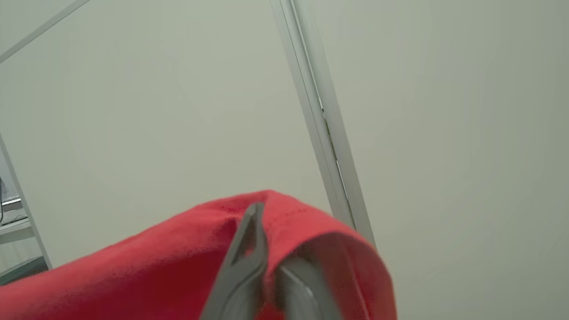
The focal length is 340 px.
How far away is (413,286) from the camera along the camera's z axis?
0.67 meters

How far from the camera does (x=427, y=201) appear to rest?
25.37 inches

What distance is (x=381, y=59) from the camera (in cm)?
64.3

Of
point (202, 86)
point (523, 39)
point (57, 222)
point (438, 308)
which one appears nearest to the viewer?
point (523, 39)

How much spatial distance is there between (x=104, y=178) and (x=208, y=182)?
0.33 meters

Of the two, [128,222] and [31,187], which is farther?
[31,187]

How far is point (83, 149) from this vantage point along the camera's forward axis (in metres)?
0.92

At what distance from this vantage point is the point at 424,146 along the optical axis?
0.64 metres

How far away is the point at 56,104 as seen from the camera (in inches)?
36.69

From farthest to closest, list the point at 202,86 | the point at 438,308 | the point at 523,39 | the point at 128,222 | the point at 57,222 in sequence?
the point at 57,222
the point at 128,222
the point at 202,86
the point at 438,308
the point at 523,39

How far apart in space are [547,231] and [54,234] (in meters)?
1.26

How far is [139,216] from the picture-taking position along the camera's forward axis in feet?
2.91

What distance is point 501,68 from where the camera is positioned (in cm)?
58.0

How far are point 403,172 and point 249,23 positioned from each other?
0.43 m

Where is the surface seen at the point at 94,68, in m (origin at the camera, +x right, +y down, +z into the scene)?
(-0.497, -0.241, 0.867)

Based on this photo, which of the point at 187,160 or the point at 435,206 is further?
the point at 187,160

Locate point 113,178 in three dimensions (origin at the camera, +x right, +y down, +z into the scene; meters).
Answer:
(-0.468, 0.049, 0.898)

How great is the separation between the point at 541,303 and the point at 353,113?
1.573 ft

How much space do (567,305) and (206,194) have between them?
2.410 feet

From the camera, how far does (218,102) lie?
0.76 metres

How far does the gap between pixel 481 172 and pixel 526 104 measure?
5.04 inches

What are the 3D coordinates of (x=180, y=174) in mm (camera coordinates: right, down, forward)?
(-259, 34, 824)

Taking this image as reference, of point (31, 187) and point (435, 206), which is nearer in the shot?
point (435, 206)
